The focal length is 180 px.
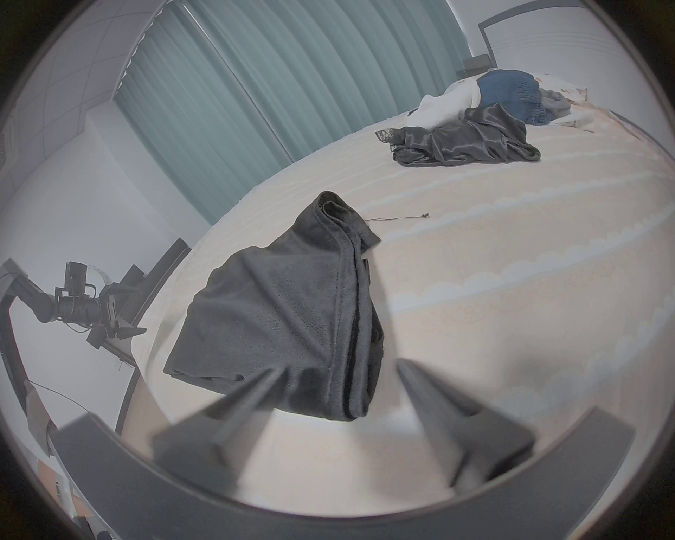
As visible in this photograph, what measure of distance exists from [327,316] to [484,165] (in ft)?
0.883

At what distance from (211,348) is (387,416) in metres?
0.218

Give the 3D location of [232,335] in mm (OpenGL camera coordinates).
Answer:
(-120, -74, -185)

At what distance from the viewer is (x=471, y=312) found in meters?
0.094

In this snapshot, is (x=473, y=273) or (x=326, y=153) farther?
(x=326, y=153)

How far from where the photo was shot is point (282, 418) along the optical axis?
10.5 centimetres

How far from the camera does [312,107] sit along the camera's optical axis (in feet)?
3.737

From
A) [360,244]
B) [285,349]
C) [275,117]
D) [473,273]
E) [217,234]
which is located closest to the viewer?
[473,273]

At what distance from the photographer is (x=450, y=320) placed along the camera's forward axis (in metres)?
0.099

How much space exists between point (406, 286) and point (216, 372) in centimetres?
21.8

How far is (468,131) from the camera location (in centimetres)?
17.7

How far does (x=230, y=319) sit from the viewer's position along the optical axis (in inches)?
7.90

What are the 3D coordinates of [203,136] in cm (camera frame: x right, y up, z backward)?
(-135.4, 135.2, -131.4)

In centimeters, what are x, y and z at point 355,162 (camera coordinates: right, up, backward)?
(4.7, 27.0, -41.8)

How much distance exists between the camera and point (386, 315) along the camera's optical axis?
12.3cm

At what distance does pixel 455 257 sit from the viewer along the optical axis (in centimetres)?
12.4

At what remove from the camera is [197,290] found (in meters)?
0.377

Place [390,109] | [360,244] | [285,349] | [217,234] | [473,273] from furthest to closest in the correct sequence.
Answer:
[390,109], [217,234], [360,244], [285,349], [473,273]

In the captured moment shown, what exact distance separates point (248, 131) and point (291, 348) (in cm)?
193.2

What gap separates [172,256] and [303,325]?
2.602 metres

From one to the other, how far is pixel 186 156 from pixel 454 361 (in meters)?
2.598

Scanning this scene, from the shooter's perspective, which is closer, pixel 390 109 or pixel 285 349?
pixel 285 349

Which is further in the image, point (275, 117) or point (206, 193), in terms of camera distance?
point (206, 193)
